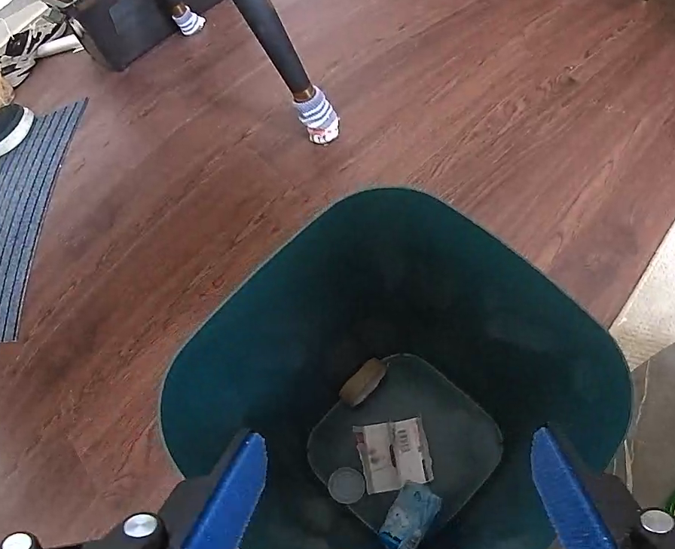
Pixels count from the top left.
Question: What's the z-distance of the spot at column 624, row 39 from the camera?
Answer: I'd say 738 mm.

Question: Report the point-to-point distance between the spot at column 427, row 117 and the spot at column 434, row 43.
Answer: Just about 211 mm.

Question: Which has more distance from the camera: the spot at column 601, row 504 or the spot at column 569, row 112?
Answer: The spot at column 569, row 112 is further away.

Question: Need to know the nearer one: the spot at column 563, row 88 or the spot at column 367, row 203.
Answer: The spot at column 367, row 203 is the nearer one.

